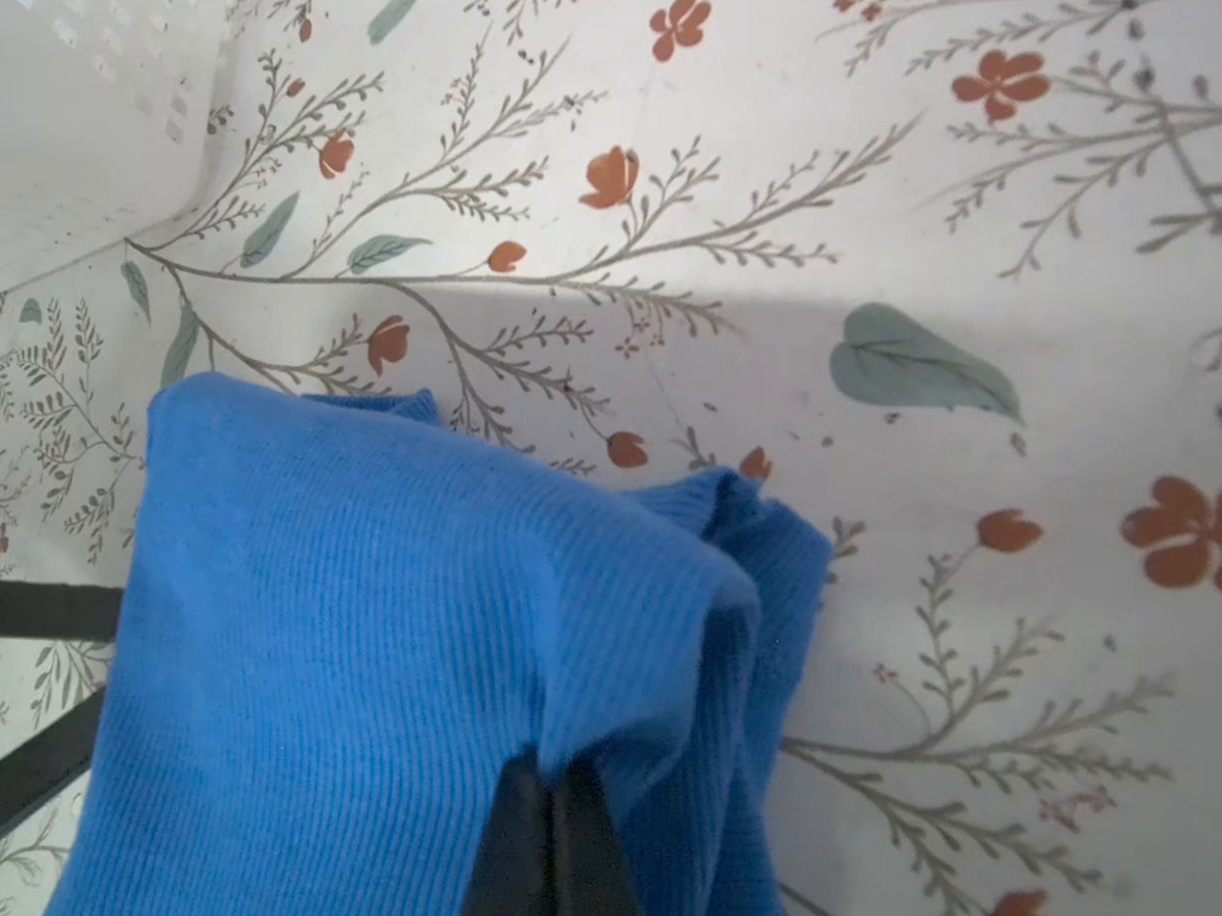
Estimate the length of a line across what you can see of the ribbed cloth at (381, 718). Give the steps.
Real size ~ 12.8 cm
Edge pixels: (105, 702), (777, 741)
Size in pixels = sqrt((777 - 105)**2 + (741 - 702)**2) = 673 px
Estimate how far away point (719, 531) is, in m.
0.126
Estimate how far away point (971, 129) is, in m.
0.129
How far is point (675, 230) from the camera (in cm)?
15.5
